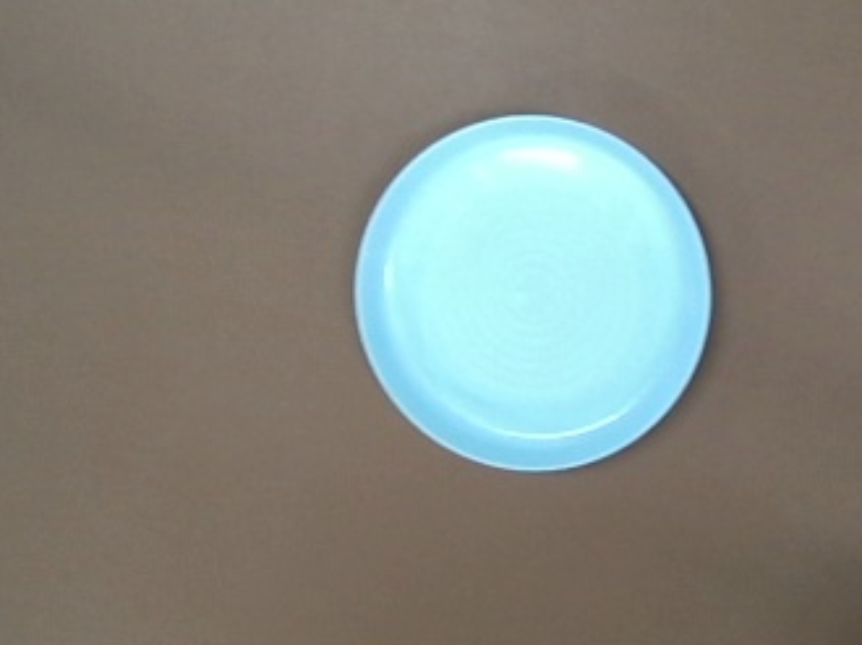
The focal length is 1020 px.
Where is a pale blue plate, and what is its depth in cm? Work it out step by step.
Position in the image: (534, 270)
Opposite edges: (407, 167), (660, 420)
Span in the image = sqrt((660 - 407)**2 + (420 - 167)**2) = 358 px
Real span ~ 18.7 cm
Distance from the camera = focal length * real span / span in the image = 1020 * 18.7 / 358 = 53.3 cm
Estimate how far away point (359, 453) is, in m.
0.572
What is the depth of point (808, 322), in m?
0.526
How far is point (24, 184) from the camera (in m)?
0.581
